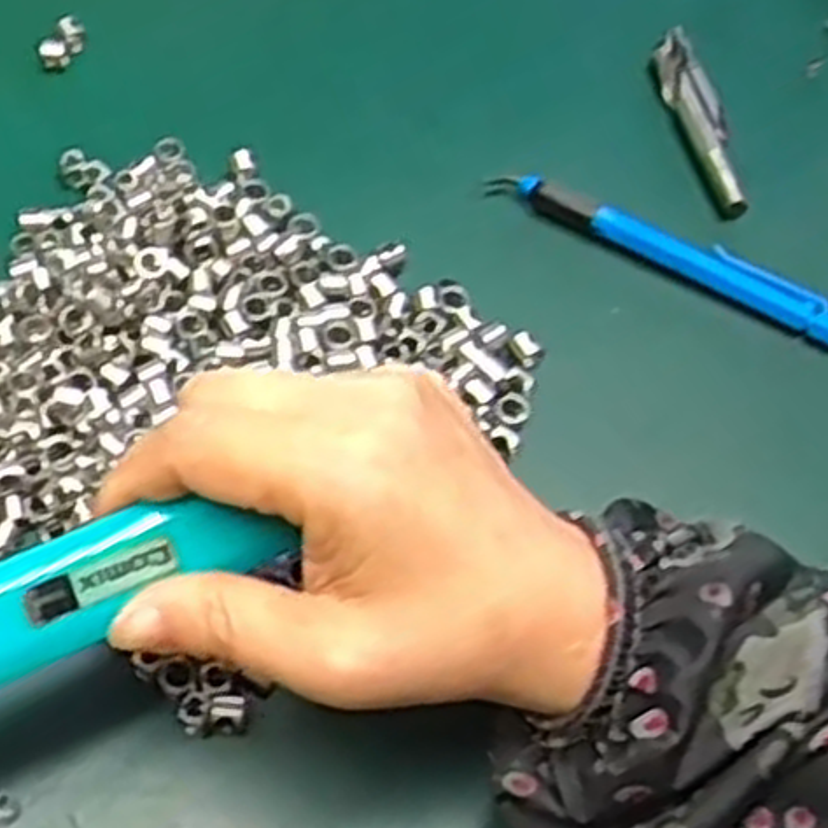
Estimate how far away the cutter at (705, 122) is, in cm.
45.7
